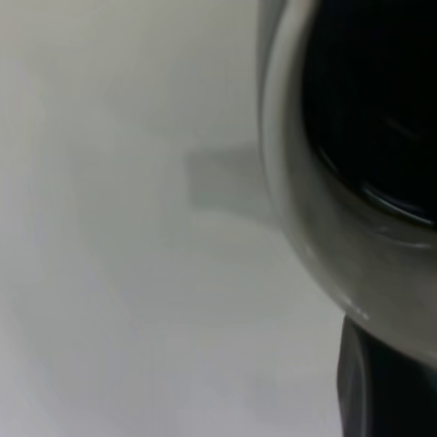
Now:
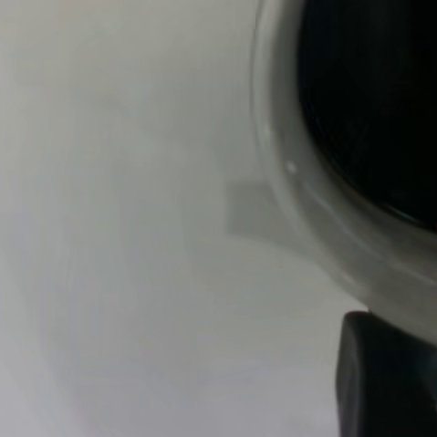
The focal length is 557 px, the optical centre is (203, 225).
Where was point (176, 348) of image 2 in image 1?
[125, 185]
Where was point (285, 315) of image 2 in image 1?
[253, 127]
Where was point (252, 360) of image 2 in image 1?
[214, 192]
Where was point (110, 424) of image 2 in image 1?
[53, 289]
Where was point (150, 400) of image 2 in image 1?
[98, 254]
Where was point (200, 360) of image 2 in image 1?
[153, 198]
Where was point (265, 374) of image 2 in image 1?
[229, 208]
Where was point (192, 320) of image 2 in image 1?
[142, 147]
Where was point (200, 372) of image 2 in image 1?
[154, 213]
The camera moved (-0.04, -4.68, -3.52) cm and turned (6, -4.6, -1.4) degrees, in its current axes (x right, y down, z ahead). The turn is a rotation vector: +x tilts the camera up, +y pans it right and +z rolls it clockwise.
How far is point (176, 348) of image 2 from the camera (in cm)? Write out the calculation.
Match in image 1: (125, 185)
Lens distortion: small
Without the rotation = (125, 185) rotated by (-6, 4.6, 1.4) degrees = (171, 242)
Parallax in y = 242 - 348 = -106 px
Pixels from centre = 242 - 225 = 17 px
Depth = (focal length * move down - pixels from centre * move ahead) / parallax = (557 * (-4.68) - 17 * (-3.52)) / (-106) = (-2606.76 - (-59.84)) / (-106) = -2546.92 / (-106) = 24.0 cm
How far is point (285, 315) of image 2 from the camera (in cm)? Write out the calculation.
Match in image 1: (253, 127)
Lens distortion: small
Without the rotation = (253, 127) rotated by (-6, 4.6, 1.4) degrees = (299, 187)
Parallax in y = 187 - 315 = -128 px
Pixels from centre = 187 - 225 = -38 px
Depth = (focal length * move down - pixels from centre * move ahead) / parallax = (557 * (-4.68) - (-38) * (-3.52)) / (-128) = (-2606.76 - 133.76) / (-128) = -2740.52 / (-128) = 21.4 cm
